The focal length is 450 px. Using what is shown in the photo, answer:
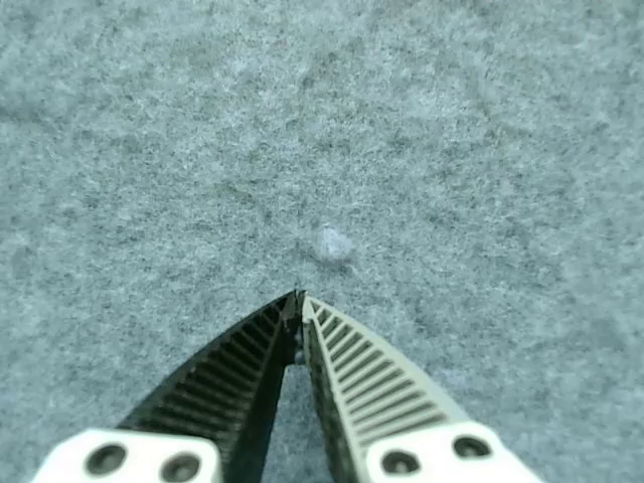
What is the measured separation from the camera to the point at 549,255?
0.132 metres

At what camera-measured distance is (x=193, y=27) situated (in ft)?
0.463

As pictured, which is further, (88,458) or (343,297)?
(343,297)

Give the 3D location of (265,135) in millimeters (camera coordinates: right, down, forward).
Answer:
(-17, -32, 138)

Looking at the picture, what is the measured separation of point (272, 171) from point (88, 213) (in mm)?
58

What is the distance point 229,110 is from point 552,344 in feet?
0.387

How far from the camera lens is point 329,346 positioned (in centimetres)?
10.4

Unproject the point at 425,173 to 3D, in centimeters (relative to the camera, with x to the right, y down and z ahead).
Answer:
(3.1, -2.0, 13.5)

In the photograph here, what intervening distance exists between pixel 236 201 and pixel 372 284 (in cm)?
4.8

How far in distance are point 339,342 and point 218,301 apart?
0.048 metres

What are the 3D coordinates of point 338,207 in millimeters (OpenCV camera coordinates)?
(5, -10, 136)

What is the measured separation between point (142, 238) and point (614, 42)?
0.503 feet

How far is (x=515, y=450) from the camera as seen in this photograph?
0.427ft

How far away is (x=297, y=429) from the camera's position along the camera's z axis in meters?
0.134

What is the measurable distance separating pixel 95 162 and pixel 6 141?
0.030 metres

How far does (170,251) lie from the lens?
0.138 meters

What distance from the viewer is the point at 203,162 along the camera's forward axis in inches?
5.46

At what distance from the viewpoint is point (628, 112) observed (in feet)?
0.438

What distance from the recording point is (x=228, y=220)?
138mm

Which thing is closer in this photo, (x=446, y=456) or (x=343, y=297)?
(x=446, y=456)
